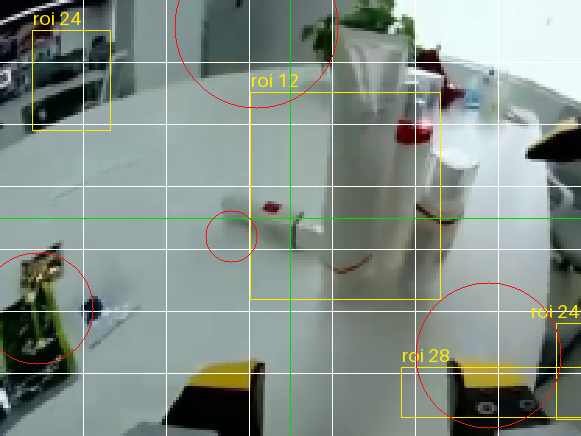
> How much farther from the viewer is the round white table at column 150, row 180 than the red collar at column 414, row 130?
0.206 meters
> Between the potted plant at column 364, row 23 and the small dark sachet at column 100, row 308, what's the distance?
0.896 meters
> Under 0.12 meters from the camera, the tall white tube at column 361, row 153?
no
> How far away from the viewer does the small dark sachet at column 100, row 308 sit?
0.214 meters
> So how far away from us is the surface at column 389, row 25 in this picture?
0.742 meters
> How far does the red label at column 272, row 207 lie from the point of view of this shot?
0.283 meters
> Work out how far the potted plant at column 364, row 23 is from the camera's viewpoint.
0.733 meters
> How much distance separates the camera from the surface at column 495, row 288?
0.231 meters
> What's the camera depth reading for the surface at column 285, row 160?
0.438 meters
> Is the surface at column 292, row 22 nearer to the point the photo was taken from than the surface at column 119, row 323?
no
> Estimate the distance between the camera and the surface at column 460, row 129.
0.665 meters
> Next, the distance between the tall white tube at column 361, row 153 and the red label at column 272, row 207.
0.136 meters
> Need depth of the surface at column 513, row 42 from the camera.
1.431 meters
